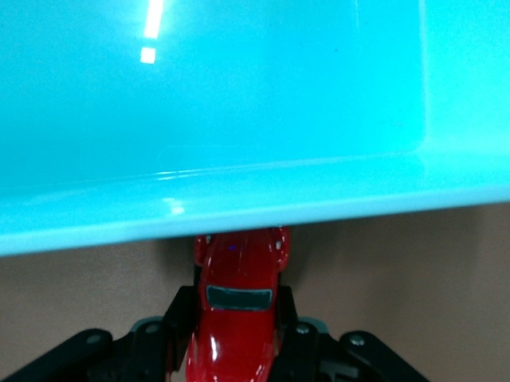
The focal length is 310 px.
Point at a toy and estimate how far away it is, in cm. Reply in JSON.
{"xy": [238, 318], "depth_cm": 13.5}
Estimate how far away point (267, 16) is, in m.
0.169
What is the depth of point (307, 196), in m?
0.122
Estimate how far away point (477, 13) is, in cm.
15.9
